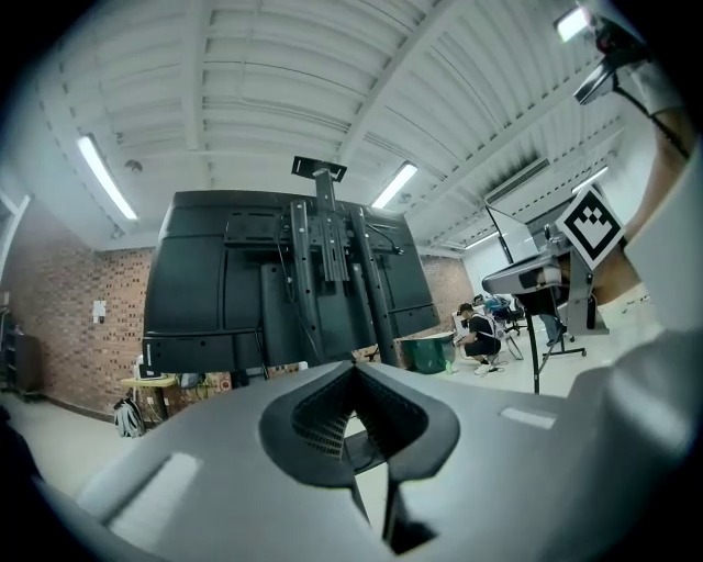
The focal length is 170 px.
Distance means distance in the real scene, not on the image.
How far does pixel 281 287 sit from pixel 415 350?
8.774 ft

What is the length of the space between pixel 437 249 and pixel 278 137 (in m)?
4.56

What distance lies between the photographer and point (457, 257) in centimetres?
489.0

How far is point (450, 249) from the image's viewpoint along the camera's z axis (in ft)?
15.51

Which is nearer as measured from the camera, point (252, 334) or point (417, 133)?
point (252, 334)

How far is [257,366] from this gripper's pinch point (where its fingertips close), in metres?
0.42

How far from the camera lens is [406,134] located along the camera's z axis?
1438mm

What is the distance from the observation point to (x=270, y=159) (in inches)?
58.90

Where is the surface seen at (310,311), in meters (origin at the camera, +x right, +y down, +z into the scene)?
(-0.094, 0.073, 0.389)

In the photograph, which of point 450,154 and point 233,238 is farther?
point 450,154

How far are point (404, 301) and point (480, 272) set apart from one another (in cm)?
544.9

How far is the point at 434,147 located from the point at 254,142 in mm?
2068

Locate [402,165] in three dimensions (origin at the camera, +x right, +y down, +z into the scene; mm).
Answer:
(551, -1207, 1479)

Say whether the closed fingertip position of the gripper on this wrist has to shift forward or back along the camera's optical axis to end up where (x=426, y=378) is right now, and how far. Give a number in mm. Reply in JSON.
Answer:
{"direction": "back", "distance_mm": 33}

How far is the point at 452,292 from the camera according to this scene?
162.29 inches

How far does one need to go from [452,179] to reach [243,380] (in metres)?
3.78

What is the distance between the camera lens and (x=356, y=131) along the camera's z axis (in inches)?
48.88

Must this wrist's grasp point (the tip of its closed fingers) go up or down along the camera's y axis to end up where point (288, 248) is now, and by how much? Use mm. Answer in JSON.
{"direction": "up", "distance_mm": 151}

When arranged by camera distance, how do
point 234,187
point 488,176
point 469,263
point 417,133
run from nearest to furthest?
point 417,133
point 234,187
point 488,176
point 469,263

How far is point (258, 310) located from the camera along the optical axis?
0.45 metres

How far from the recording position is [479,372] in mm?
1782

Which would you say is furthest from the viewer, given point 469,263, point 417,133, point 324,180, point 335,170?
point 469,263

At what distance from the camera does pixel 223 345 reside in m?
0.37

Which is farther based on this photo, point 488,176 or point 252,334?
point 488,176

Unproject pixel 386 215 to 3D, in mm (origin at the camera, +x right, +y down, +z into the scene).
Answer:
(203, -363, 874)

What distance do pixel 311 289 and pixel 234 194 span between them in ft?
1.79

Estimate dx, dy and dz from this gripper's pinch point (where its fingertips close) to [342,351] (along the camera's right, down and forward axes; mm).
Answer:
(-30, 162, 368)
